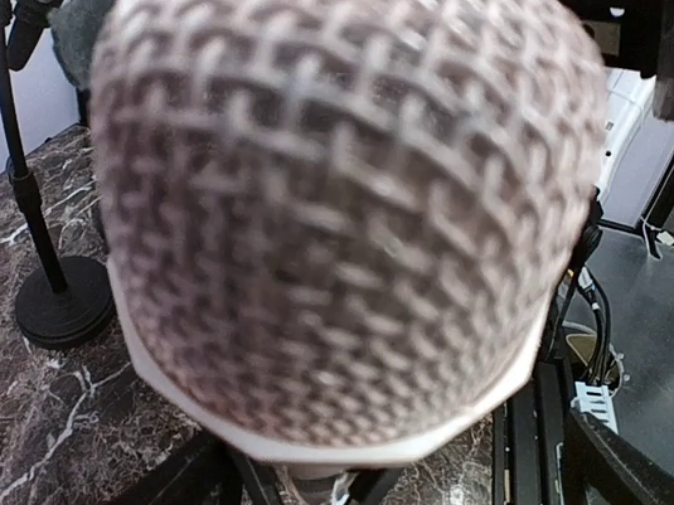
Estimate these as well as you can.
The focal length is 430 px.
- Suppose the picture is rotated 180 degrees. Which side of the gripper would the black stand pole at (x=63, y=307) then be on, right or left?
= right
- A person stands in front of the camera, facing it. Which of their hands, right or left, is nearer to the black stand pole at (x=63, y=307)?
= right
